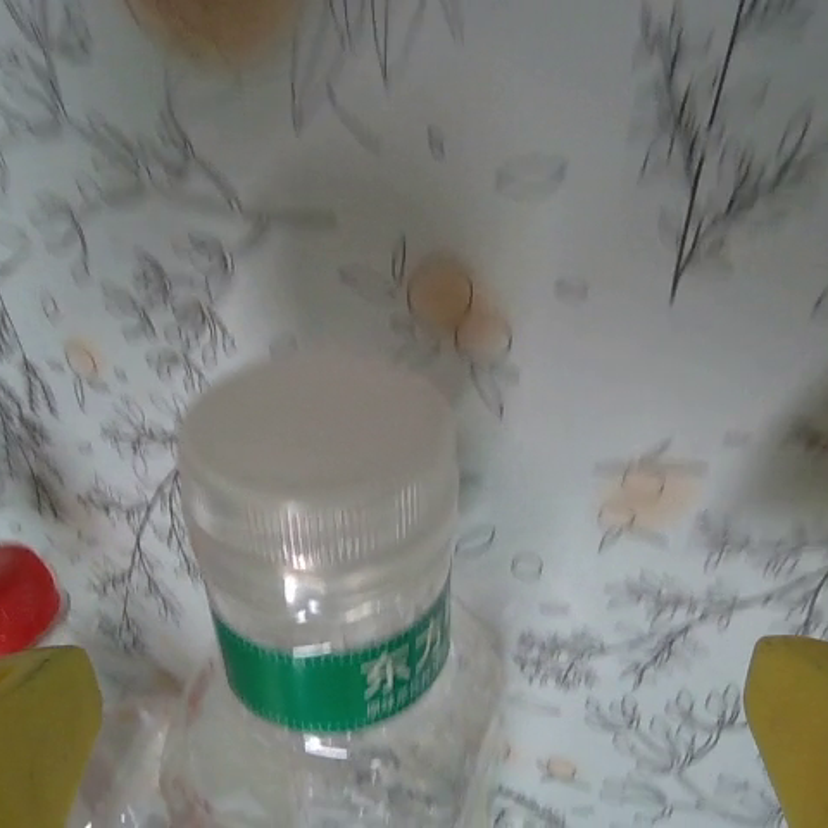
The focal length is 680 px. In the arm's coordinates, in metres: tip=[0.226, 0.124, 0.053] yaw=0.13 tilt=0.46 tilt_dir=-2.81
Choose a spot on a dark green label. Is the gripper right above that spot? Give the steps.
Dark green label: at (352, 689)
Spot straight below the gripper: (447, 626)
Offset right in the image: about -0.010 m
Offset up in the image: about -0.006 m
Image right, in the arm's axes = (cos(yaw), sin(yaw)) = (cos(0.13), sin(0.13)) = (0.992, 0.130)
Image up, in the arm's axes = (-sin(yaw), cos(yaw)) = (-0.130, 0.992)
Move = offset right * image right + offset up * image up = -0.010 * (0.992, 0.130) + (-0.006) * (-0.130, 0.992) = (-0.009, -0.007) m
Target = tip + move = (0.226, 0.124) + (-0.009, -0.007) = (0.217, 0.117) m
Distance to move = sqrt((-0.009)^2 + (-0.007)^2) = 0.011 m
Lined up (within 0.02 m)? 0.011 < 0.02, so yes
